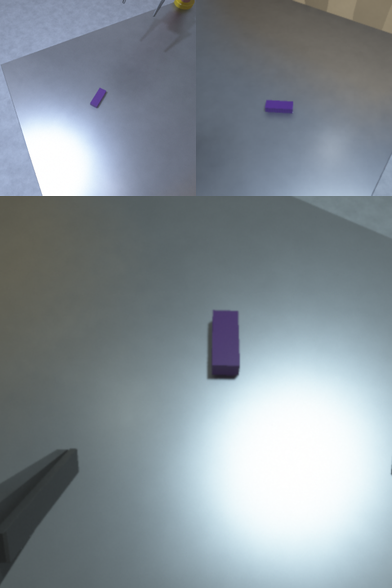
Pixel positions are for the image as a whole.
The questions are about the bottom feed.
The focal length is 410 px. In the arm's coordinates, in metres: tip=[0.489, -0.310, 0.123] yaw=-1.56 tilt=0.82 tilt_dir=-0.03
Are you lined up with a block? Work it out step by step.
Block: at (226, 342)
Going straight down, the gripper lands at: (213, 572)
Error right in the image ≈ 0.006 m
Error up in the image ≈ 0.202 m
Image right, in the arm's axes = (cos(yaw), sin(yaw)) = (cos(-1.56), sin(-1.56)) = (0.011, -1.000)
Image up, in the arm's axes = (-sin(yaw), cos(yaw)) = (1.000, 0.011)
Move = error right × image right + error up × image up = 0.006 × (0.011, -1.000) + 0.202 × (1.000, 0.011) = (0.202, -0.004) m
Target = tip + move = (0.489, -0.310) + (0.202, -0.004) = (0.691, -0.314) m
Distance to move = √(0.202² + (-0.004)²) = 0.202 m
Lined up (within 0.02 m)? 0.202 ≥ 0.02, so no
